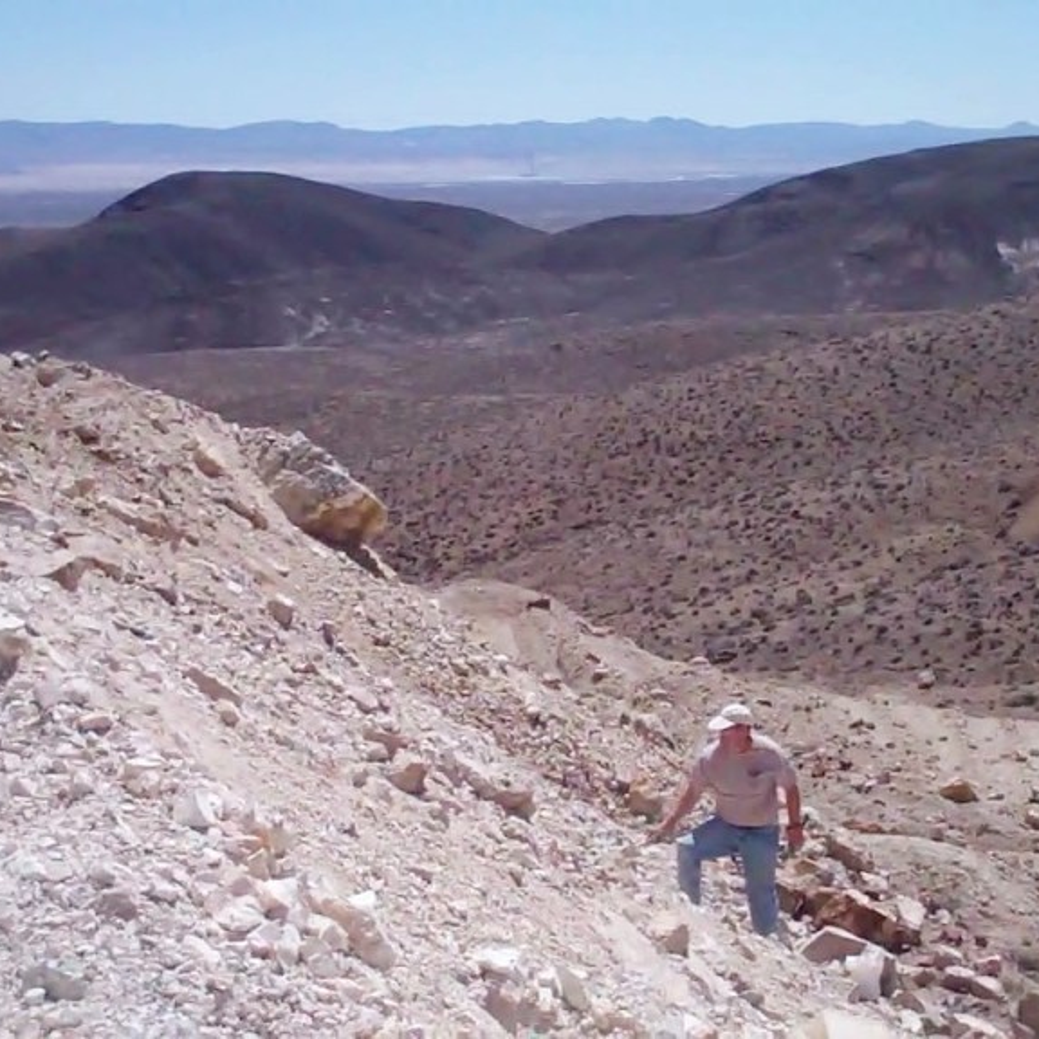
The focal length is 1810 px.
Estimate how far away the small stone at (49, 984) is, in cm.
541.8
